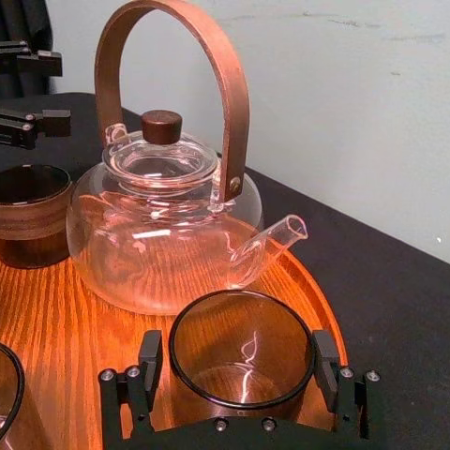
Q1. What's the spout at (252,258)'s width?
A1. 2cm.

Q2. What's the distance to the spout at (252,258) from the camera position?
A2. 23cm.

Q3. Length of the straight line joining the spout at (252,258) and the round orange-brown wooden tray at (67,335)?
A3. 13cm.

